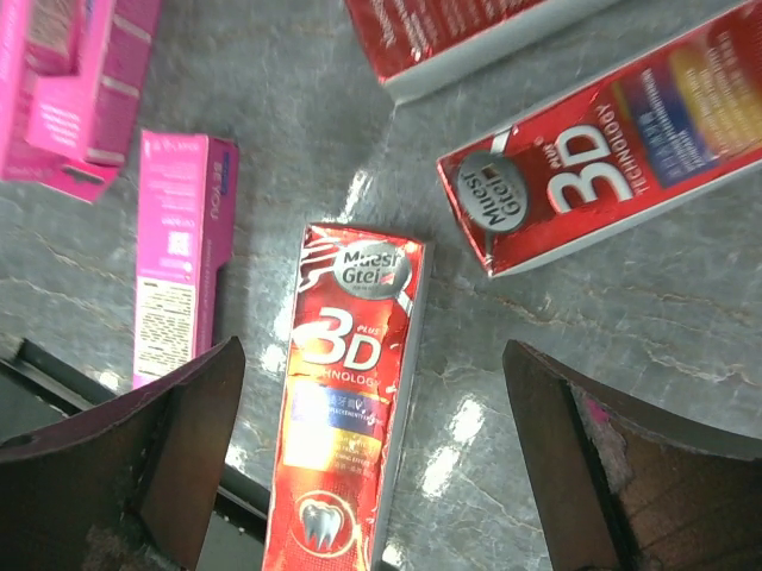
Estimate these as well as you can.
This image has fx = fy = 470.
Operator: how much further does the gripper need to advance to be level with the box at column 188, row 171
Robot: The box at column 188, row 171 is 0.111 m ahead.
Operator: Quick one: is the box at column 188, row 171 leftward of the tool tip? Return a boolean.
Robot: True
